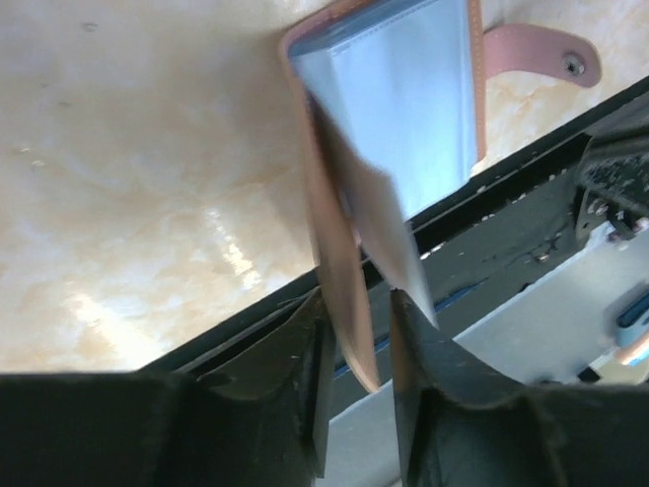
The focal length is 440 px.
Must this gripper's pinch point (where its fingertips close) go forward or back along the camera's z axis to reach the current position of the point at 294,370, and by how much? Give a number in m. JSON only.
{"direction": "back", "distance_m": 0.064}

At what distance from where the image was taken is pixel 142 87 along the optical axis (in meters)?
0.14

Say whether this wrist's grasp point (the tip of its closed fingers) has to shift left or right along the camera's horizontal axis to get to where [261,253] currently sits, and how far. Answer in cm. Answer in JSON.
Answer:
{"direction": "left", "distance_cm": 4.0}

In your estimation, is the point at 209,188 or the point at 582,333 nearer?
the point at 209,188

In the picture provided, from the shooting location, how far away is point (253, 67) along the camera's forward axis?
0.14 metres

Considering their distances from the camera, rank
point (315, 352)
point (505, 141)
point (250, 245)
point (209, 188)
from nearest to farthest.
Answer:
point (315, 352) → point (209, 188) → point (250, 245) → point (505, 141)

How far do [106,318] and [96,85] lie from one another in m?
0.10

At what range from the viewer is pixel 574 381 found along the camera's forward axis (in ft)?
2.19

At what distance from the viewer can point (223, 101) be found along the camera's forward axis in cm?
14.8

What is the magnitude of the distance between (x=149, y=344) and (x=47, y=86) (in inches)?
4.68

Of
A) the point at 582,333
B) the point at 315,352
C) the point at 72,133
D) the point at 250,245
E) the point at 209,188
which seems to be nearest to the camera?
the point at 315,352

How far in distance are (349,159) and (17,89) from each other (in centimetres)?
9.9

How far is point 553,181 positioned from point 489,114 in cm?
9.6

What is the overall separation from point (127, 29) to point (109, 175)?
0.05 metres

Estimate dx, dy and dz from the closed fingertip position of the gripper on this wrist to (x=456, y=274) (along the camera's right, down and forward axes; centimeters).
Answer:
(7.7, 0.2, 14.1)

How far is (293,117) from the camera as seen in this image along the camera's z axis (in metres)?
0.16

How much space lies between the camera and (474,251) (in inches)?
11.09

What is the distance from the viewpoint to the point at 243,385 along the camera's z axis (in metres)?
0.07

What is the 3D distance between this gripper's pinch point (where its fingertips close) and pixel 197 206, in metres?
0.07

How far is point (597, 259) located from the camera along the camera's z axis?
39.2cm

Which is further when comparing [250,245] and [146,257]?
[250,245]

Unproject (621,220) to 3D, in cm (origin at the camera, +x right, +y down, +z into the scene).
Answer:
(24.7, -1.9, 34.3)

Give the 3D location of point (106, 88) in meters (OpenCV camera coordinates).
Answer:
(-0.062, -0.045, 0.131)

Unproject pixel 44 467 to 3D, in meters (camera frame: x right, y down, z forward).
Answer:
(-0.019, 0.015, 0.031)

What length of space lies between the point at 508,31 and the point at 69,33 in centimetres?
16.1

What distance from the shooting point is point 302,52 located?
0.14 meters

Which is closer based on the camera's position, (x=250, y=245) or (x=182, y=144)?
(x=182, y=144)
